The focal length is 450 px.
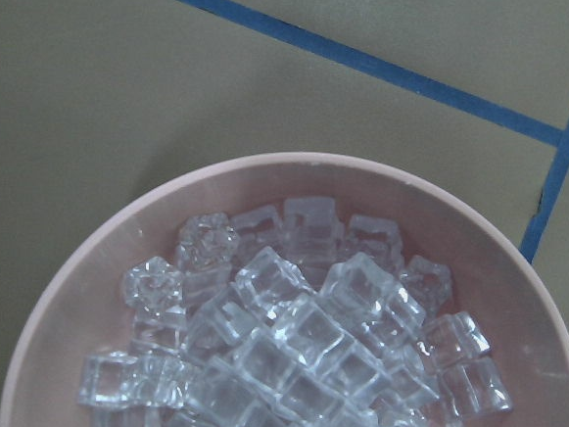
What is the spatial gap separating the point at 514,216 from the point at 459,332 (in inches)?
3.52

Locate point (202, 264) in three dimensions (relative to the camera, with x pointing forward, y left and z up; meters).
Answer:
(0.200, 0.036, -0.023)

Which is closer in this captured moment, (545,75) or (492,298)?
(492,298)

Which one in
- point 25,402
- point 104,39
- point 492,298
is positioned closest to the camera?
point 25,402

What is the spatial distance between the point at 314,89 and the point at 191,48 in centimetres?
6.9

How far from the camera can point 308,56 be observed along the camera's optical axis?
0.245 meters

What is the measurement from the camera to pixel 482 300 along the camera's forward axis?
7.55 inches

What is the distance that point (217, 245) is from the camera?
19.9cm

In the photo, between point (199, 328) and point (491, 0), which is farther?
point (491, 0)

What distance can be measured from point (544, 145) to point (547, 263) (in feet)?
0.217

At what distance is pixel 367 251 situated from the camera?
0.199 m

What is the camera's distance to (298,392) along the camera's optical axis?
0.629ft

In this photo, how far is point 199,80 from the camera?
24.3cm

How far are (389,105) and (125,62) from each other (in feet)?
0.470

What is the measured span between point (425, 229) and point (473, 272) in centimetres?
2.6

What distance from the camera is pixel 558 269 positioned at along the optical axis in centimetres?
25.4

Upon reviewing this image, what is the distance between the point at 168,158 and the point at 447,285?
0.154m

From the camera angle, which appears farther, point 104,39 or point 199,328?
point 104,39

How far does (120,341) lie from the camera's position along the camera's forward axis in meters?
0.200

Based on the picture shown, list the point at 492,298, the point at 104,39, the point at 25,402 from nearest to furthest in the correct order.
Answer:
the point at 25,402 < the point at 492,298 < the point at 104,39

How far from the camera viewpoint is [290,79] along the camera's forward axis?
9.63 inches

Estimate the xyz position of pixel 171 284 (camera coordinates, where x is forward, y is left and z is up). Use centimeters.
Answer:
(19.9, 5.0, -3.1)

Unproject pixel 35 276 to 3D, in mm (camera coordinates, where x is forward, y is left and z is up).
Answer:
(241, 133, -34)
